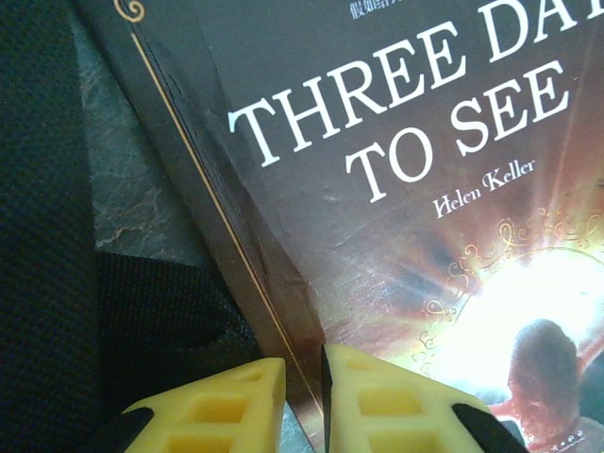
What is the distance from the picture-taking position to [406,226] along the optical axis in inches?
3.84

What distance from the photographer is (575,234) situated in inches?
4.31

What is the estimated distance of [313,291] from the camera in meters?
0.097

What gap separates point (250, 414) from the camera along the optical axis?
6.2cm

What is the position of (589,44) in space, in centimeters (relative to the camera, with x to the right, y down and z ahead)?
(7.6, -4.7, 9.6)

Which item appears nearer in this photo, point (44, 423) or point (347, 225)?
point (44, 423)

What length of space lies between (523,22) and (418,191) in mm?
48

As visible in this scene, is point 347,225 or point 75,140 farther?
point 347,225

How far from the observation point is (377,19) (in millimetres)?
84

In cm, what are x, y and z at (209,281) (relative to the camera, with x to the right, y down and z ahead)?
(-2.1, 1.3, 8.9)

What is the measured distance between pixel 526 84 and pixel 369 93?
4.3 cm

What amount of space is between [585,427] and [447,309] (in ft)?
0.261

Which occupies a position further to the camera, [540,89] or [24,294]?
[540,89]

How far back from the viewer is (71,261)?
0.218ft

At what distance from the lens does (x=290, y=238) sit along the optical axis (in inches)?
3.63

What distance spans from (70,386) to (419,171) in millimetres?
88

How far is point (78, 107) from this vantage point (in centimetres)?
6.9

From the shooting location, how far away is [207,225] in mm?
86

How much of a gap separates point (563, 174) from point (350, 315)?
7.2cm

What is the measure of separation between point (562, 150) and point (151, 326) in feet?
0.382

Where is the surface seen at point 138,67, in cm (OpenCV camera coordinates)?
(-3.2, -3.3, 7.5)
